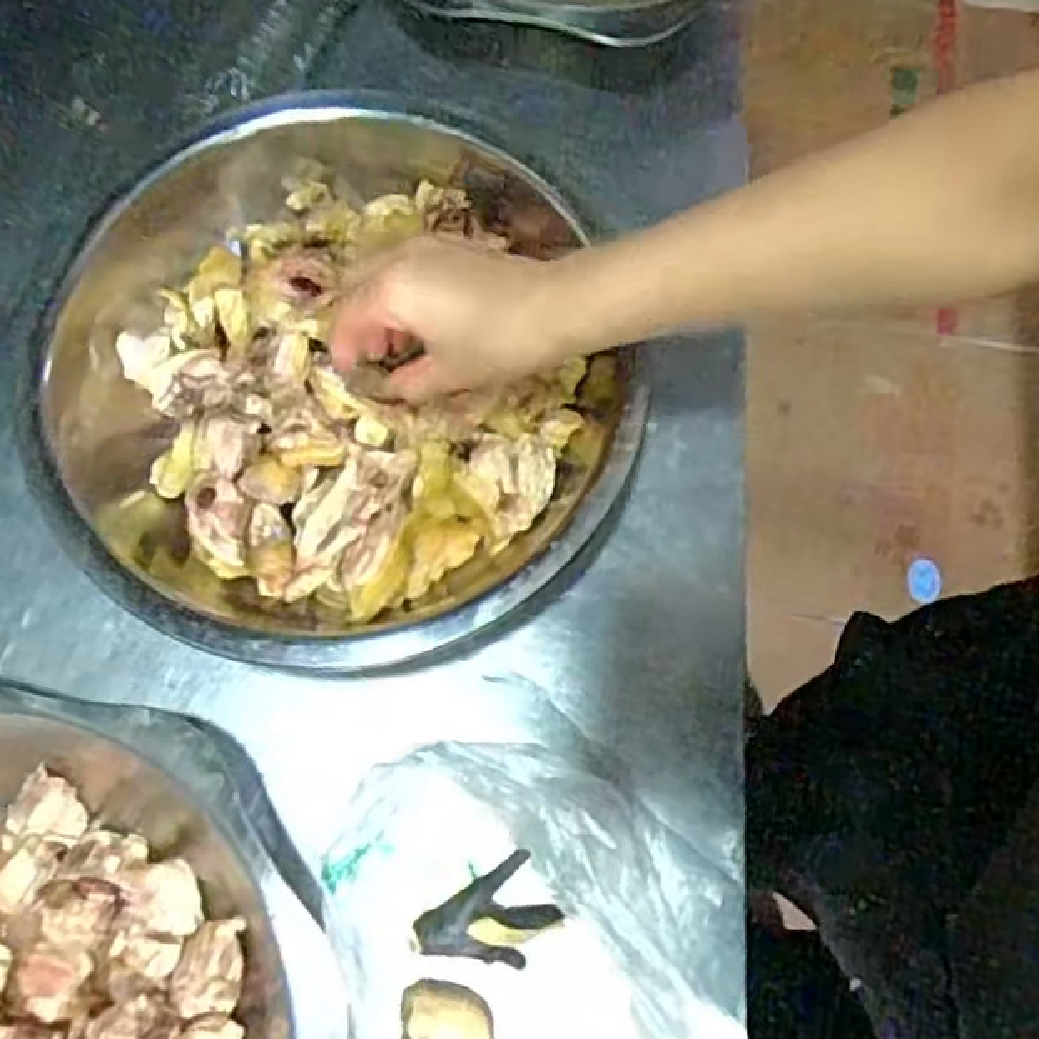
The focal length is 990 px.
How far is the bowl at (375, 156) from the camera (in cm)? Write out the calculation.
Opposite edges: (26, 391), (651, 391)
Actual size ~ 35.9 cm
Size in the image = 651 - 26 = 625 px
Depth = focal length * actual size / size in the image = 990 * 35.9 / 625 = 56.9 cm
